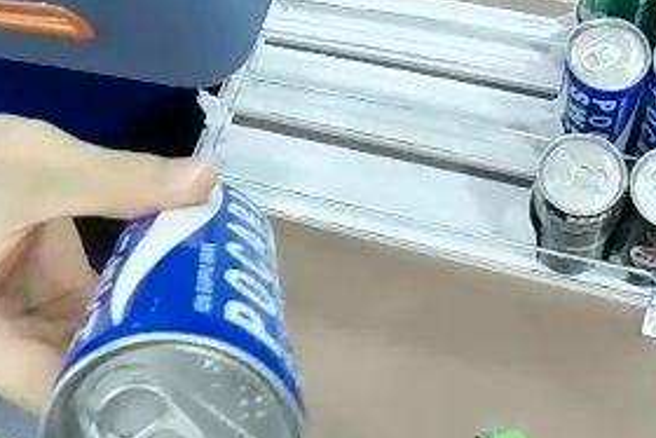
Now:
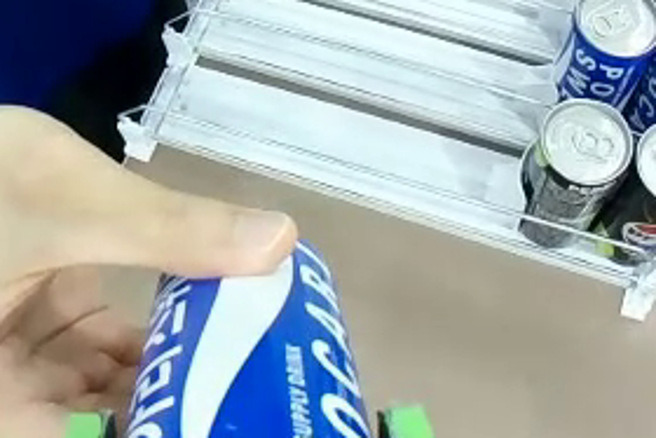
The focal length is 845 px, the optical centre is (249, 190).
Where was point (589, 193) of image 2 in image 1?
[588, 223]
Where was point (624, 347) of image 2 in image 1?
[645, 365]
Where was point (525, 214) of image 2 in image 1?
[537, 245]
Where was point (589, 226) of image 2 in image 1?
[602, 251]
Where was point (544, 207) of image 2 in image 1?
[551, 237]
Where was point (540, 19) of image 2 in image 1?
[551, 54]
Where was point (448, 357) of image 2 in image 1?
[475, 383]
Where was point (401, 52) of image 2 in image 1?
[421, 97]
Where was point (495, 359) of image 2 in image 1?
[520, 383]
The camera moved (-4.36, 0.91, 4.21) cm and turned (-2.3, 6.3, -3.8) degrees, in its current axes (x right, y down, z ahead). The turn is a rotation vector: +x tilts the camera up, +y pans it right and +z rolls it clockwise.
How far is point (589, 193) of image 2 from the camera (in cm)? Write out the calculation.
In image 1: (588, 223)
Lens distortion: too large to triangulate
Depth by eye ≈ 43.5 cm
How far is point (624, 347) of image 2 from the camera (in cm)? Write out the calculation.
In image 1: (645, 365)
Lens distortion: too large to triangulate
Depth by eye ≈ 50.9 cm
